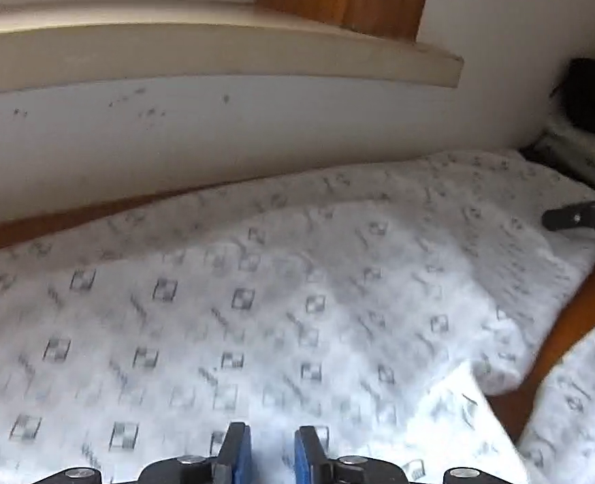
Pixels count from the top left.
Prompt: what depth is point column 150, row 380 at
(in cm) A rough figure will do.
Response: Approximately 17cm

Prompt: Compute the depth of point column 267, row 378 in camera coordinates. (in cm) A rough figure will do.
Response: Approximately 18cm

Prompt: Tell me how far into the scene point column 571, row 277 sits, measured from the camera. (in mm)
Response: Approximately 319mm

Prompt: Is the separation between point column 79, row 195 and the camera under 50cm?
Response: Yep

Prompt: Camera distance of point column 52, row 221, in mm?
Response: Approximately 248mm

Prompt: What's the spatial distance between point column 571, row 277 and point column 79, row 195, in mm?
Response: Approximately 317mm

